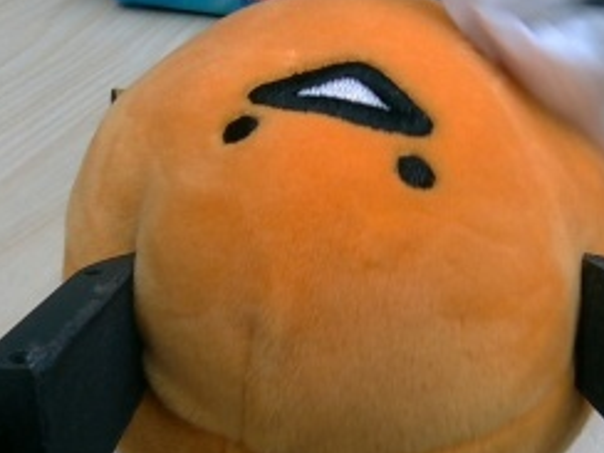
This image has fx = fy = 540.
So how far away from us is the toy at x=345, y=285 in this picture? In cm, please. No need to be exact.
approximately 7 centimetres
What's the range from the camera to the point at x=389, y=125? In cm, please. No need to be exact.
approximately 8 centimetres
the depth at the point at x=241, y=293? In cm, please. No need to be exact.
approximately 7 centimetres
Which has the larger distance to the camera, the point at x=139, y=97 or the point at x=85, y=298?
the point at x=139, y=97
Could you estimate how far the point at x=159, y=236 is from the camera? In cm, please. No need to be exact.
approximately 8 centimetres
